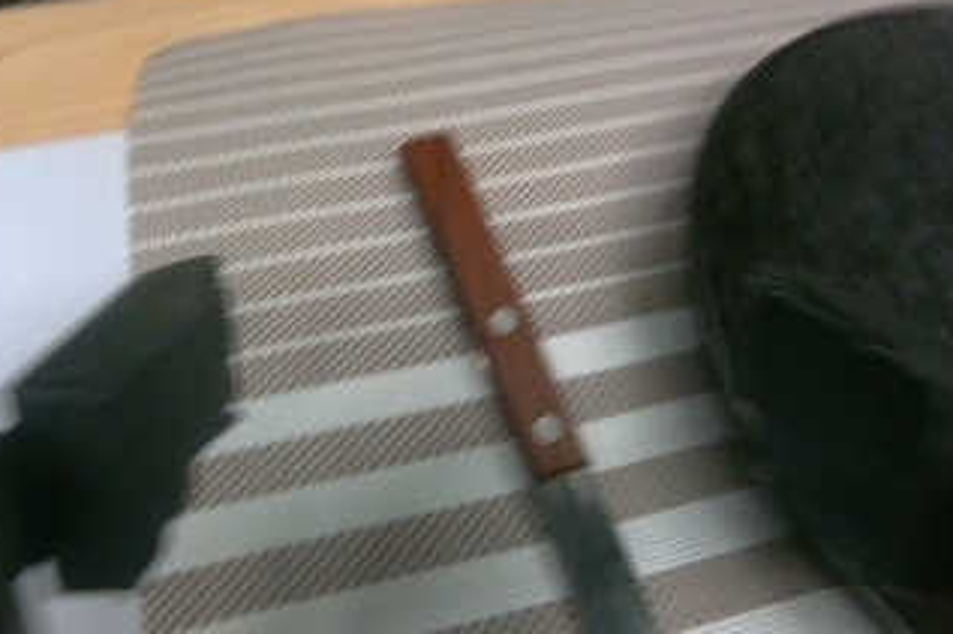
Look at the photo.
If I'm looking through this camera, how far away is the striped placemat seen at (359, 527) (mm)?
The depth is 140 mm.
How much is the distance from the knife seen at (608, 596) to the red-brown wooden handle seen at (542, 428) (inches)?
About 1.4 in apart.
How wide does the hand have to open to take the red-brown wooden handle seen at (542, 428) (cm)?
Best guess: 1.4 cm.
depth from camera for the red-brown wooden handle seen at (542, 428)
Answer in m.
Somewhere near 0.141 m.
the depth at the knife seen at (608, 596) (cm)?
Depth: 13.1 cm.
